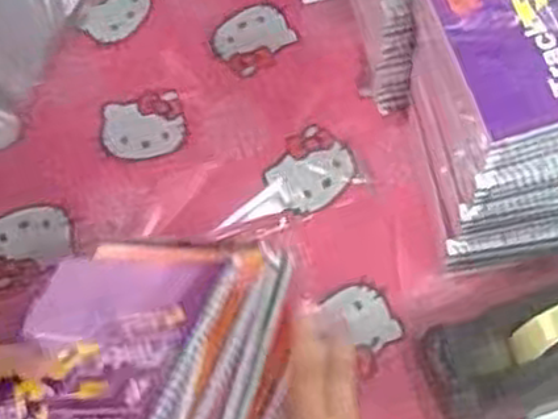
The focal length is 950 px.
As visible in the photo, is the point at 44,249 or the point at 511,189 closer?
the point at 511,189

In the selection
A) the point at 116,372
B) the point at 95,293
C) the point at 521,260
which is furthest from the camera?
the point at 521,260

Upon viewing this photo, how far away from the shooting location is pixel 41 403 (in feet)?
2.05

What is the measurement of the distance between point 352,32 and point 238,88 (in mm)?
123

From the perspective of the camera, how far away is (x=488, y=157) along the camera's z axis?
0.64 meters

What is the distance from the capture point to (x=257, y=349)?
64.2 cm

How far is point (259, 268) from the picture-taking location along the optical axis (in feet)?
2.17

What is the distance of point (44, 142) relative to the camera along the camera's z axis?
895mm

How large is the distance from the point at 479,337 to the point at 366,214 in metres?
0.18

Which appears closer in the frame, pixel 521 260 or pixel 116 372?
pixel 116 372

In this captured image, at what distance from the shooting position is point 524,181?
0.67m

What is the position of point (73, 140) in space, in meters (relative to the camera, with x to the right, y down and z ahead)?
(-0.193, -0.066, 0.901)

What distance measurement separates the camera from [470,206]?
2.298 feet

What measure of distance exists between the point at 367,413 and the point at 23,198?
0.36 meters

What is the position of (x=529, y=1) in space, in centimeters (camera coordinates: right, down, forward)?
(17.4, -14.4, 64.4)

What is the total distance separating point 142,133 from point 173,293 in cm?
28.7

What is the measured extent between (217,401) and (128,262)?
5.73 inches

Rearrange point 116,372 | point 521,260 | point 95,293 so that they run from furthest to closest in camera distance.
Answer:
point 521,260, point 95,293, point 116,372

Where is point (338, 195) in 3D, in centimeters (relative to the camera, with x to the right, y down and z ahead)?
(5.4, -1.3, 85.4)

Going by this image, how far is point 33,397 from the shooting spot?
0.63 meters

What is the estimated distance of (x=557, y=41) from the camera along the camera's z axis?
63.1 centimetres

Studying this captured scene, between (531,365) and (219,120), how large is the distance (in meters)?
0.38
